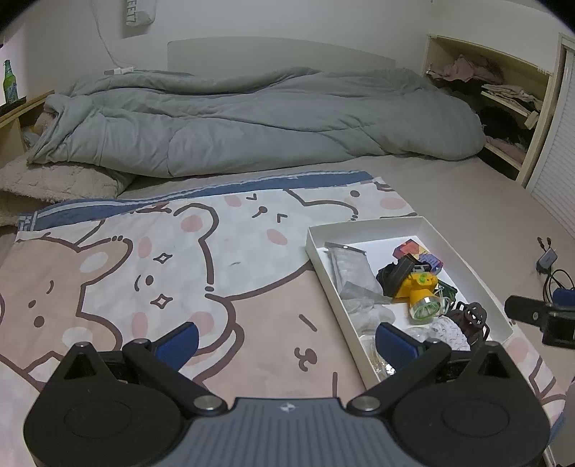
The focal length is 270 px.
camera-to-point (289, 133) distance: 735 millimeters.
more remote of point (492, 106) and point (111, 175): Point (492, 106).
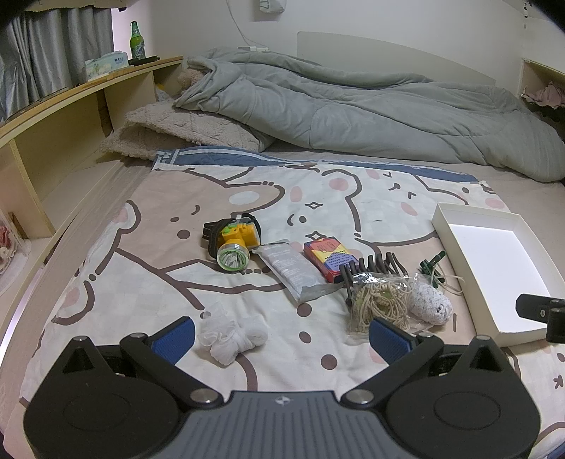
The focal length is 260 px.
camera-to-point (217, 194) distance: 574 millimeters.
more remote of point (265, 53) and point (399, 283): Point (265, 53).
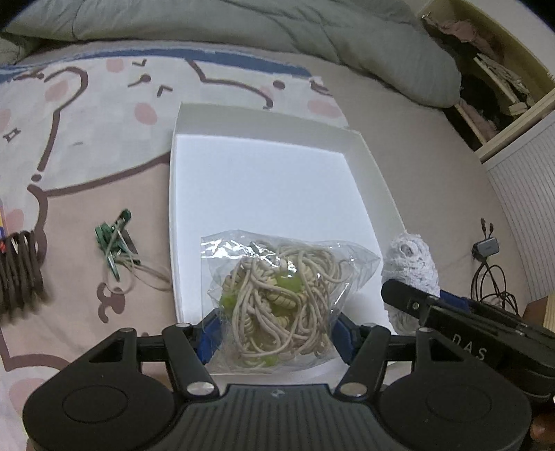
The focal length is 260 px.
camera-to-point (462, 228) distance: 535 millimeters.
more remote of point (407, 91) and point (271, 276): Point (407, 91).
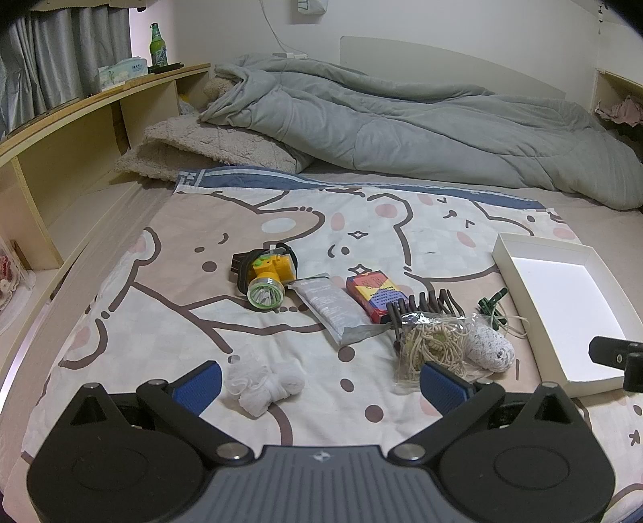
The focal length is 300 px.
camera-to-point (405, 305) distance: 371 millimeters.
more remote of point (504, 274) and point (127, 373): Point (504, 274).
